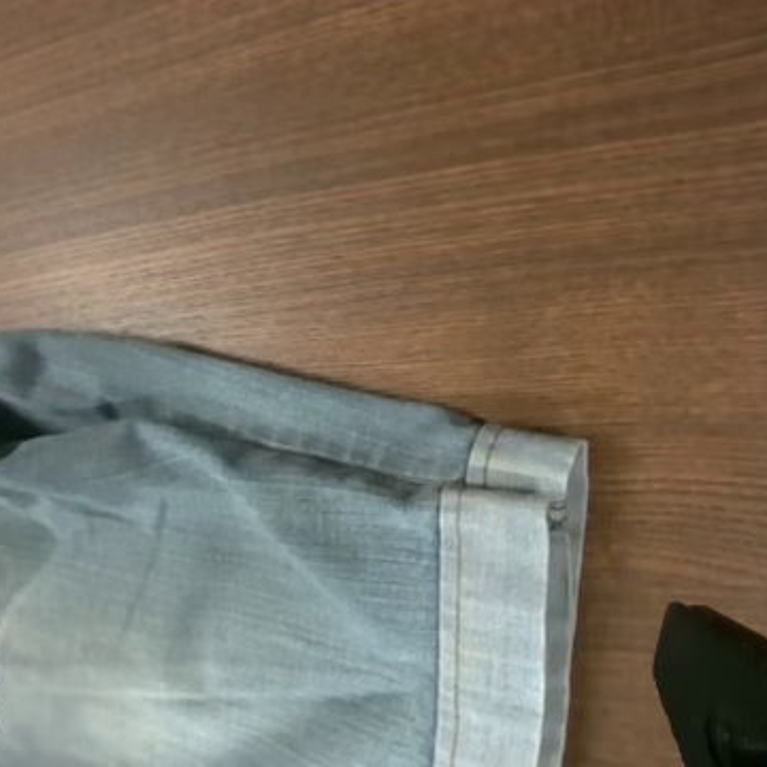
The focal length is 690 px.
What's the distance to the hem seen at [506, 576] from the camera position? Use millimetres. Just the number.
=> 217
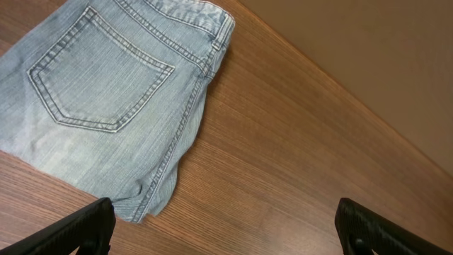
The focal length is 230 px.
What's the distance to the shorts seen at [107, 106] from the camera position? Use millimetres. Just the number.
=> 273
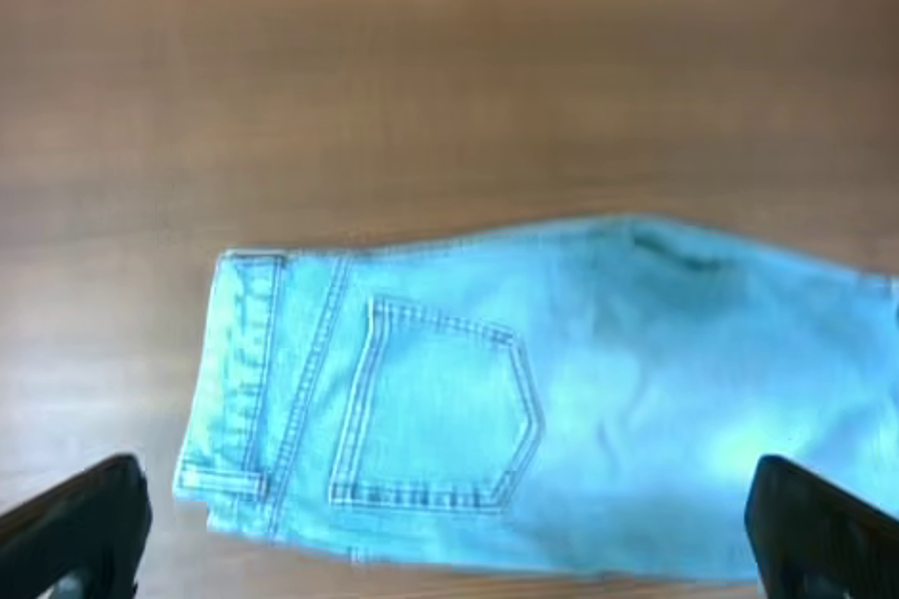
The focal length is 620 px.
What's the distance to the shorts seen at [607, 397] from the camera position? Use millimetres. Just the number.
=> 424
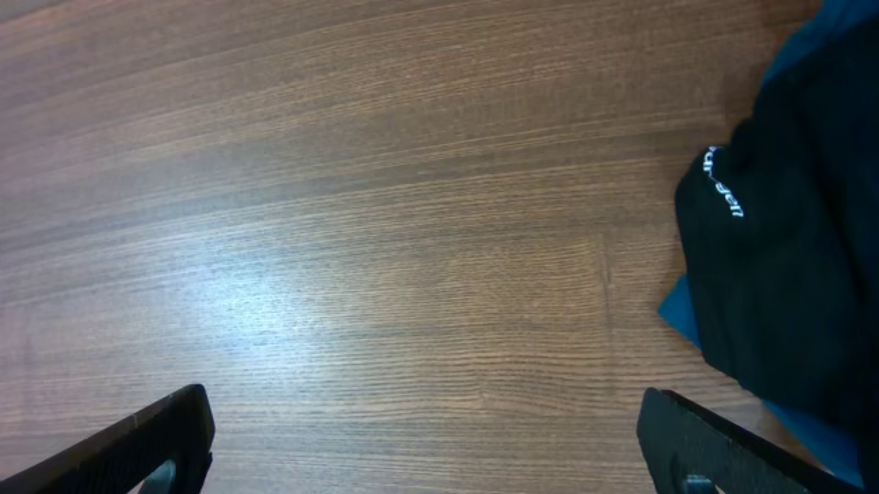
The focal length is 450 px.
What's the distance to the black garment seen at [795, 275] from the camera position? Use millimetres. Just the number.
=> 206
